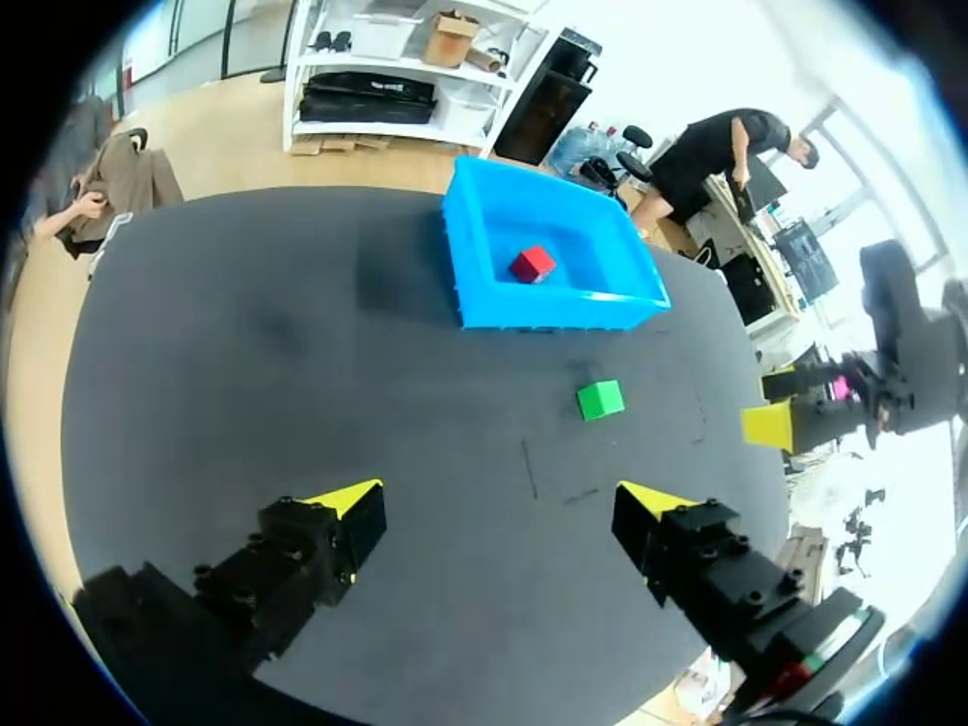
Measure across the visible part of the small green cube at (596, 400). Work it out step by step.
Actual span ≈ 4.2 cm
Edge pixels: (579, 406), (621, 392)
Span in the image = √((621 − 579)² + (406 − 392)²) = 44 px
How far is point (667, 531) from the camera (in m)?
0.069
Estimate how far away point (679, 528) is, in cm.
6.4
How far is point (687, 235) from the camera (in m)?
2.398
